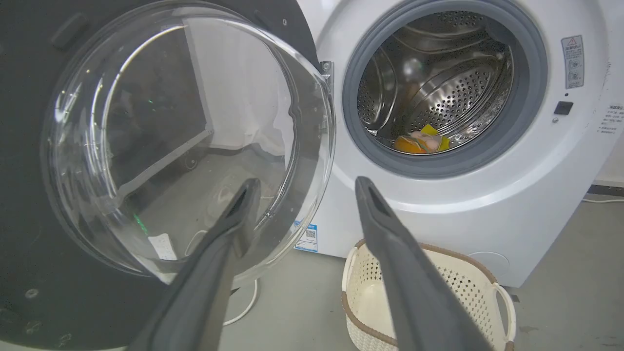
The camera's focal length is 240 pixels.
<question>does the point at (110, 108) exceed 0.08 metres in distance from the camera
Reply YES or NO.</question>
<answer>YES.</answer>
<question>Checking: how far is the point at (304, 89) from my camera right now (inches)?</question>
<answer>9.9 inches.</answer>
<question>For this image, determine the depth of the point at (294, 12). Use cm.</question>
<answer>31.5 centimetres.</answer>
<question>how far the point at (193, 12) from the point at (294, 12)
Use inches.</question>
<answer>6.3 inches.</answer>
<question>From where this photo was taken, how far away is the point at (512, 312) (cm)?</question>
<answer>39.4 centimetres.</answer>
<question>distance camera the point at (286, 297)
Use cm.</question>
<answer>62.0 centimetres.</answer>
